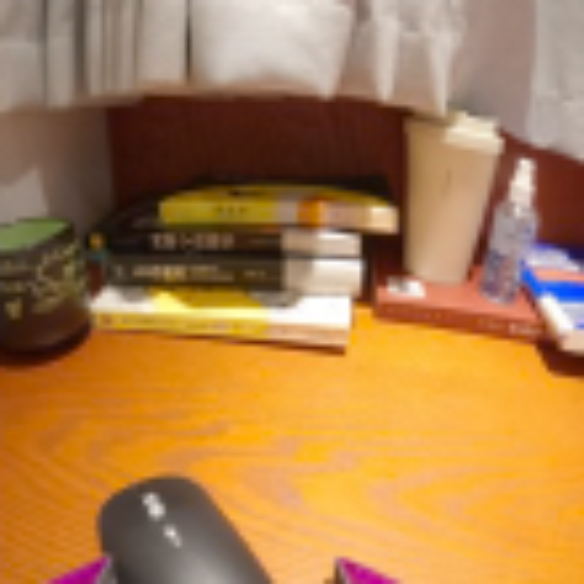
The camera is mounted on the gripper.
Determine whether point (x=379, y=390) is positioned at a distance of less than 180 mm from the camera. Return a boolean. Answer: False
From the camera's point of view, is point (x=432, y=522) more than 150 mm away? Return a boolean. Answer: True
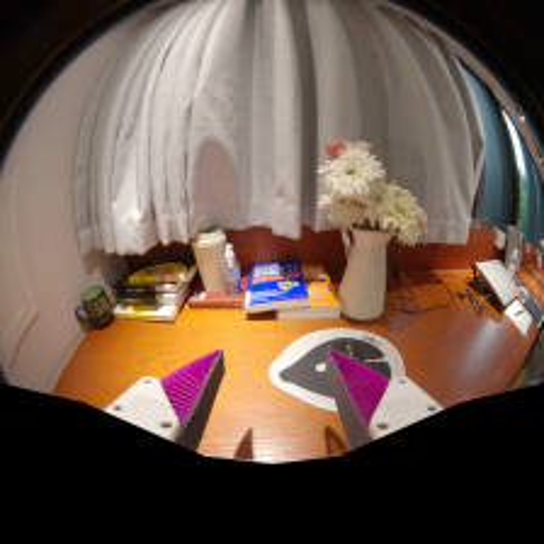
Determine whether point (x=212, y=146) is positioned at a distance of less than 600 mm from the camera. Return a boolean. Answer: True
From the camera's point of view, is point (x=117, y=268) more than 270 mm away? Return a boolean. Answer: True
